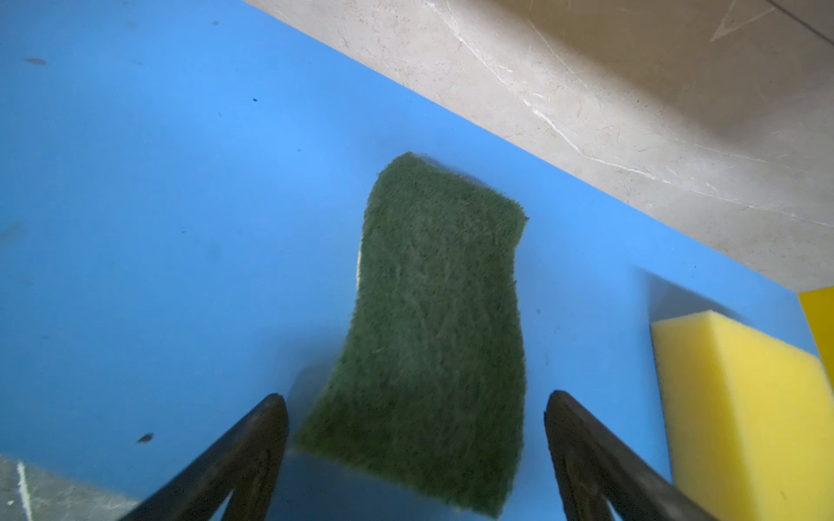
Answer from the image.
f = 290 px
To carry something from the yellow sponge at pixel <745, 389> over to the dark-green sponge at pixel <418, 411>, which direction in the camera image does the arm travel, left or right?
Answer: left
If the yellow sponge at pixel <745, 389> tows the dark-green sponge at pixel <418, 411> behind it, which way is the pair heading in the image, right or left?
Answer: right
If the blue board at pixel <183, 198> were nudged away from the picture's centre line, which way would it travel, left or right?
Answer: left
